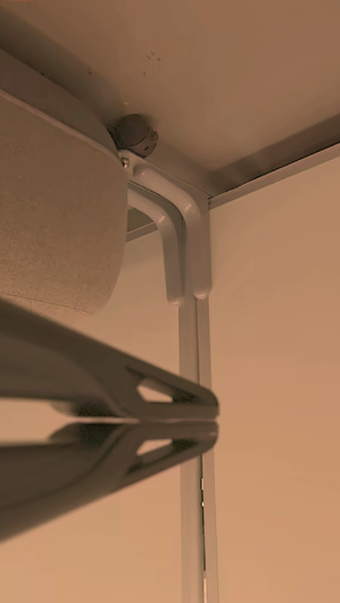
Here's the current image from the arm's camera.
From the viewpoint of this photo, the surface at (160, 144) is 36.0 in away.
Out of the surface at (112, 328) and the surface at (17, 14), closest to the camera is the surface at (17, 14).
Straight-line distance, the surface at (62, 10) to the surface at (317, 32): 12.1 in.
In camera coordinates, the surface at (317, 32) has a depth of 26.8 in.
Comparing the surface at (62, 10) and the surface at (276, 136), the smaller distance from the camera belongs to the surface at (62, 10).
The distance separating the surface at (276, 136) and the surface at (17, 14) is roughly 16.3 in.
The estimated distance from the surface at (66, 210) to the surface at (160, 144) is 12.4 in.
